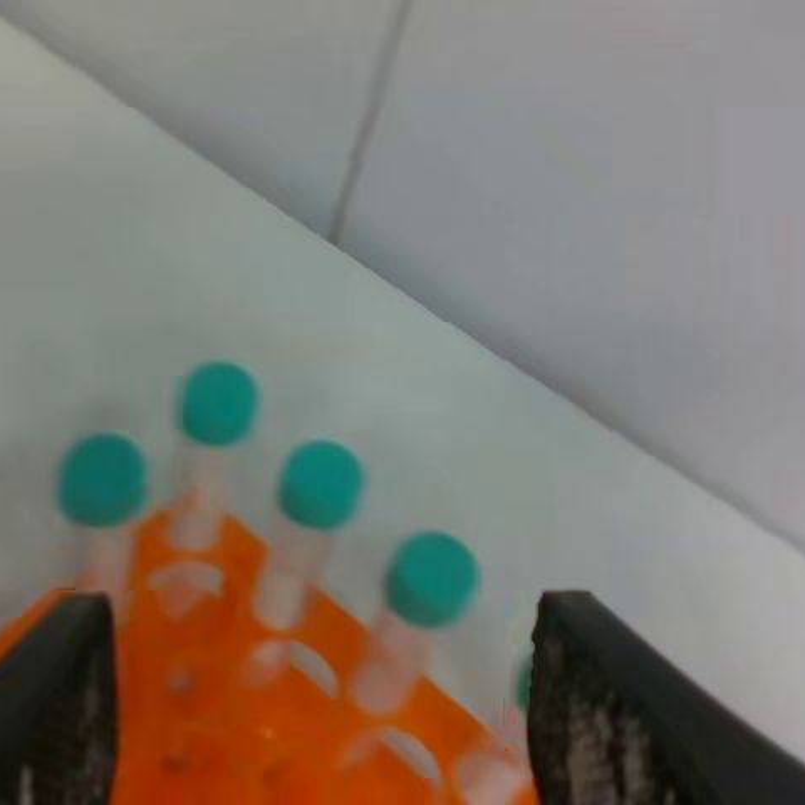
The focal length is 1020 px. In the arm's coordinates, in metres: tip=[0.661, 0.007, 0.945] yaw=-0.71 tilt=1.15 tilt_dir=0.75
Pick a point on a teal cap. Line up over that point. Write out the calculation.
Teal cap: at (321, 485)
Going straight down, the gripper lands: below the picture
Offset right in the picture ≈ 0.027 m
Offset up in the picture ≈ 0.088 m
Picture right, in the arm's axes = (cos(yaw), sin(yaw)) = (cos(-0.71), sin(-0.71)) = (0.758, -0.652)
Picture up, in the arm's axes = (-sin(yaw), cos(yaw)) = (0.652, 0.758)
Move = offset right × picture right + offset up × picture up = 0.027 × (0.758, -0.652) + 0.088 × (0.652, 0.758) = (0.078, 0.049) m
New position = tip + move = (0.661, 0.007) + (0.078, 0.049) = (0.739, 0.056) m
Length of the move = √(0.078² + 0.049²) = 0.092 m
Lined up to begin with (within 0.02 m)? 0.092 ≥ 0.02, so no
